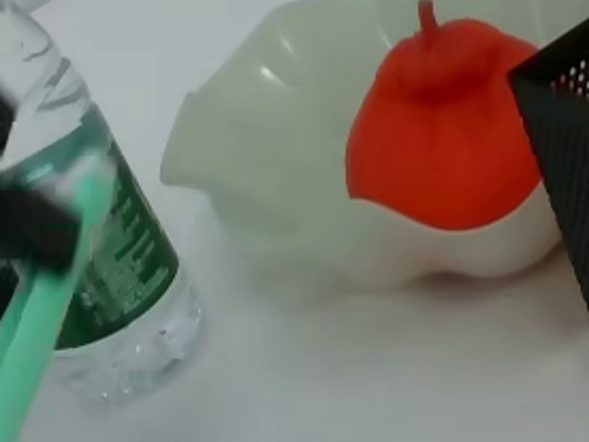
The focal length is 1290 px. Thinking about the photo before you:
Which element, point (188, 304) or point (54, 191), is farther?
point (188, 304)

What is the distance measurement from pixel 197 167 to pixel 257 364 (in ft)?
0.252

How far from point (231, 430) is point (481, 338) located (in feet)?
0.278

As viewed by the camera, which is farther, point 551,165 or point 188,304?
point 188,304

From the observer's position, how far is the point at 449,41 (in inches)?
16.33

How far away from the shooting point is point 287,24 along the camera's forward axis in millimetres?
534

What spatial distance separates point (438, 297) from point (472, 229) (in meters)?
0.040

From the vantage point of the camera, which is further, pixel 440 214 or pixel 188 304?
pixel 188 304

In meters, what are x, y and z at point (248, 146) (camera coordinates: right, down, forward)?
(-0.018, -0.029, 0.498)

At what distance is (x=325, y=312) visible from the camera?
1.470 ft

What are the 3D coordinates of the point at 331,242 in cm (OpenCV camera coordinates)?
(1.2, 0.7, 40.3)

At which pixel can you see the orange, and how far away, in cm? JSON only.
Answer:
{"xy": [447, 127], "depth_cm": 40.7}

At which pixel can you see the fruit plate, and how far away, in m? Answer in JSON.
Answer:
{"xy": [284, 137], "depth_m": 0.513}

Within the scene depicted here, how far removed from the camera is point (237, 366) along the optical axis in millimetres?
442

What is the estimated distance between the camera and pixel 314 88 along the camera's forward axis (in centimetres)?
53.0

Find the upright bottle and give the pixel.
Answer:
[92, 235]

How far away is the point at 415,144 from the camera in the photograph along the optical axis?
0.410 metres

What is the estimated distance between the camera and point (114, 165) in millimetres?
424

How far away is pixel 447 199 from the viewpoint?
0.399m

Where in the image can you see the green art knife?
(11, 370)

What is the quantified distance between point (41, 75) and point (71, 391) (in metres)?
0.120
